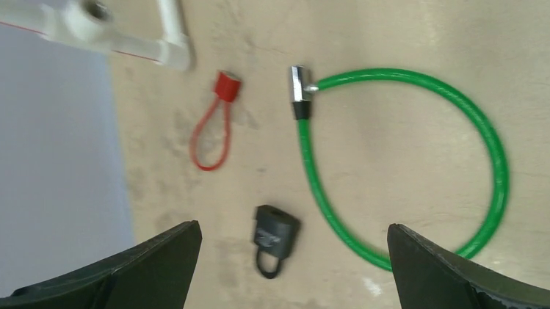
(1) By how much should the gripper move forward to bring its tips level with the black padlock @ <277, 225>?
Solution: roughly 121 millimeters
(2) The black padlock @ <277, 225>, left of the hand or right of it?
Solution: left
